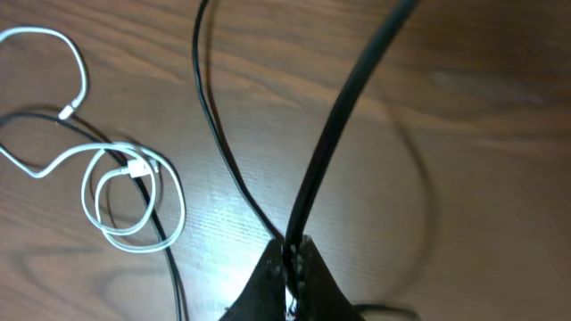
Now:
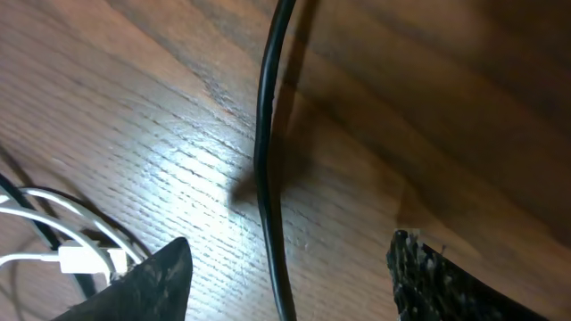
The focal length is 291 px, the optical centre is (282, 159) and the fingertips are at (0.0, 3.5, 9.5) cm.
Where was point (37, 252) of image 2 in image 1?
[118, 168]
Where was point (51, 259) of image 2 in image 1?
[125, 171]
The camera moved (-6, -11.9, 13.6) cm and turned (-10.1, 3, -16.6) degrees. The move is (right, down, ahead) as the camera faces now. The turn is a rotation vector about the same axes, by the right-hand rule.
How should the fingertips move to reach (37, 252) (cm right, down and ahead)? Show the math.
Same point in image 1: (118, 168)
Lens distortion: small
Without the rotation = (118, 168) rotated by (10.1, -3, 16.6) degrees = (105, 64)
Parallax in y = 64 - 252 = -188 px
Pixels from centre = 64 - 159 = -95 px
Depth = (focal length × move down - pixels from centre × move ahead) / parallax = (291 × (-11.9) - (-95) × 13.6) / (-188) = (-3462.9 - (-1292)) / (-188) = -2170.9 / (-188) = 11.5 cm
Right of the camera ≈ -9.9 cm
Down from the camera ≈ 3.8 cm
From the fingertips = (right, down, depth) - fingertips = (-9.9, 3.8, 11.5) - (0.0, 3.5, 9.5) = (-9.9, 0.3, 2.0) cm
Between the fingers? no
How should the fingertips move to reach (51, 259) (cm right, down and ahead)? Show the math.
Same point in image 1: (125, 171)
Lens distortion: small
Without the rotation = (125, 171) rotated by (10.1, -3, 16.6) degrees = (112, 69)
Parallax in y = 69 - 259 = -190 px
Pixels from centre = 69 - 159 = -90 px
Depth = (focal length × move down - pixels from centre × move ahead) / parallax = (291 × (-11.9) - (-90) × 13.6) / (-190) = (-3462.9 - (-1224)) / (-190) = -2238.9 / (-190) = 11.8 cm
Right of the camera = (x - centre x) × depth / focal length = (51 - 282) × 11.8 / 291 = -9.4 cm
Down from the camera = (y - centre y) × depth / focal length = (259 - 159) × 11.8 / 291 = 4.1 cm
From the fingertips = (right, down, depth) - fingertips = (-9.4, 4.1, 11.8) - (0.0, 3.5, 9.5) = (-9.4, 0.6, 2.3) cm
Between the fingers? no
